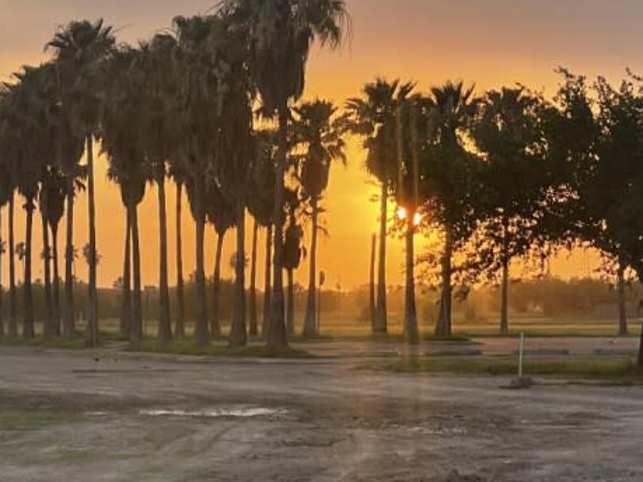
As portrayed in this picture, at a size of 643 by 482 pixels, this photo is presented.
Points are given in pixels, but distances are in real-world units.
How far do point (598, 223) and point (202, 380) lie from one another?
14.5 meters

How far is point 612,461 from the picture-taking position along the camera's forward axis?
1754 centimetres

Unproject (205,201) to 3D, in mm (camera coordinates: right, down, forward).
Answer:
(-7592, -2614, 79144)

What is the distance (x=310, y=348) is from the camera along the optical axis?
69.5 meters

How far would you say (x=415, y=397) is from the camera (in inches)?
1209

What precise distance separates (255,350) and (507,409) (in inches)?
1316

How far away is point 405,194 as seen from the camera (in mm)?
73492

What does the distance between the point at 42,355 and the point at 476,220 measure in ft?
100

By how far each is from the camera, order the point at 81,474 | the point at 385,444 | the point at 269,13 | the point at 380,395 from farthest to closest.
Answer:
the point at 269,13 > the point at 380,395 > the point at 385,444 > the point at 81,474

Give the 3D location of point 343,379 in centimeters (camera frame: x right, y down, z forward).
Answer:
(71, 440, 3901)

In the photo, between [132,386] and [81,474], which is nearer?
[81,474]

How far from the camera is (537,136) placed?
141ft

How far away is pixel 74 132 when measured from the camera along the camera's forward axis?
75.9m

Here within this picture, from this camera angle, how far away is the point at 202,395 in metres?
31.2

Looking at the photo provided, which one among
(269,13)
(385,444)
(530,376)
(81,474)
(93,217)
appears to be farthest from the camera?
(93,217)

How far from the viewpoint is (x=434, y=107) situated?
77.2 m

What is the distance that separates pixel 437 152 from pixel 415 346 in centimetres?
2385

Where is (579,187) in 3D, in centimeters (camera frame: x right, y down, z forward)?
(877, -184, 4138)

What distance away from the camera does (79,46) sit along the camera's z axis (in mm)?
78954

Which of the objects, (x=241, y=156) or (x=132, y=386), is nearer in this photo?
(x=132, y=386)

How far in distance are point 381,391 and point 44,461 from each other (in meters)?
16.3

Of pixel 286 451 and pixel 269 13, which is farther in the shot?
pixel 269 13

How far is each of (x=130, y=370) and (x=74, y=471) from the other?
96.1ft
